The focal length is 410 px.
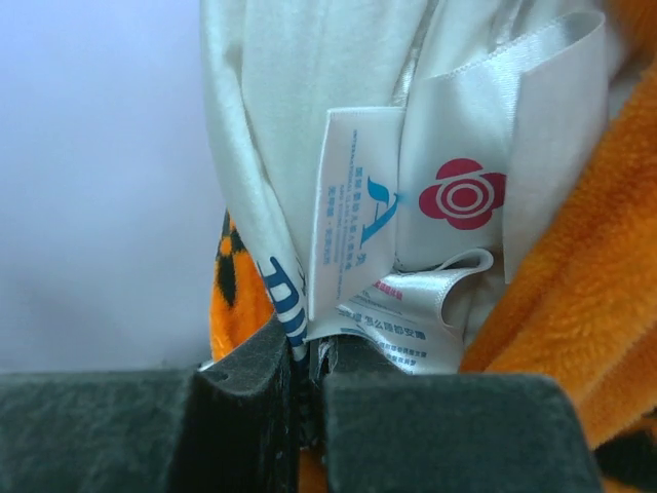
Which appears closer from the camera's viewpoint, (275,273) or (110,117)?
(275,273)

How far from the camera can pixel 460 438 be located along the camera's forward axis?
0.031m

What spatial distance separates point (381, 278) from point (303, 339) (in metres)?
0.026

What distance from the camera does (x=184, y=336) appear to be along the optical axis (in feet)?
2.200

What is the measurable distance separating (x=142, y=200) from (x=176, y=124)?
0.114m

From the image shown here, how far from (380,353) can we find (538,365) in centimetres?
3.3

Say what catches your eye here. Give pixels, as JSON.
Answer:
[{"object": "pillow", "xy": [298, 82]}]

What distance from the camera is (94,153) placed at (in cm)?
48.8

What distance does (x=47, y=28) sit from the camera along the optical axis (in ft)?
1.196

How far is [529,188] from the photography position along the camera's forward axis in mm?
88

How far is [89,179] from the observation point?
504 millimetres

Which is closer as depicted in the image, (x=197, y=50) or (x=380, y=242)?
(x=380, y=242)

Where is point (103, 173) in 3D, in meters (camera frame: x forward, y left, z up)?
(0.509, 0.289, 0.096)

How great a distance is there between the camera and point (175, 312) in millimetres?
645

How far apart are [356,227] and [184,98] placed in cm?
49.7

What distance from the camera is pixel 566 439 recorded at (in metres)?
0.031

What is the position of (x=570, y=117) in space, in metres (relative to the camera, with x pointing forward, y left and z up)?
(0.082, -0.049, 0.027)

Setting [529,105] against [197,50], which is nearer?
[529,105]
